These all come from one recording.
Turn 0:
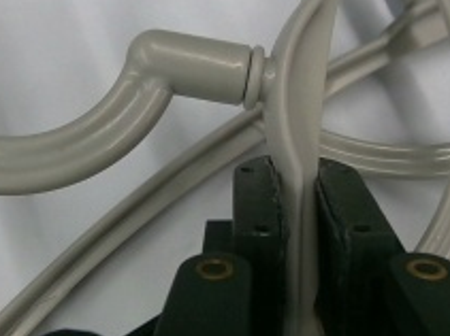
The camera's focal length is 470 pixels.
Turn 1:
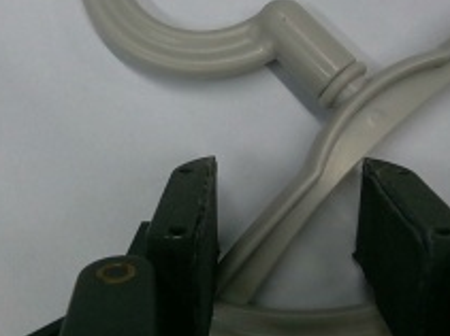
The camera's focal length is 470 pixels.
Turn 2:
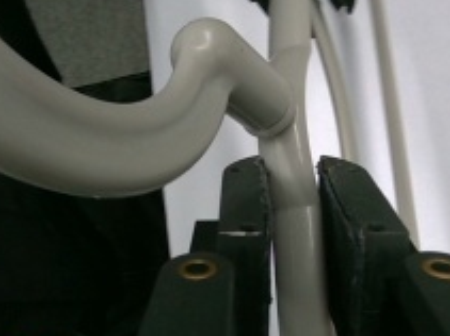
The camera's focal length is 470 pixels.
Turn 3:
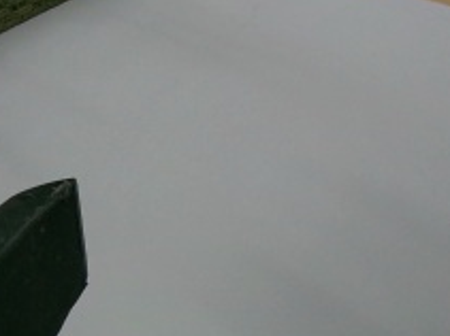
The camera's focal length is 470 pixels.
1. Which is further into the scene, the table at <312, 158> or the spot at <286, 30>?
spot at <286, 30>
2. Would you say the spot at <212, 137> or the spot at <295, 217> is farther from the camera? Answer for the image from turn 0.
spot at <212, 137>
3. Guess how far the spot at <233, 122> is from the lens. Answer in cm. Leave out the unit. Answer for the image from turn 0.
13.9
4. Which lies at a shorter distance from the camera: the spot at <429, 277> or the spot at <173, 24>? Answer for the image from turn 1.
spot at <429, 277>
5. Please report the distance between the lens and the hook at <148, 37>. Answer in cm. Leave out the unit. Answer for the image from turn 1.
11.4
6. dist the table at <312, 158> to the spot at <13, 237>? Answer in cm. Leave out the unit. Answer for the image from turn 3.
22.7
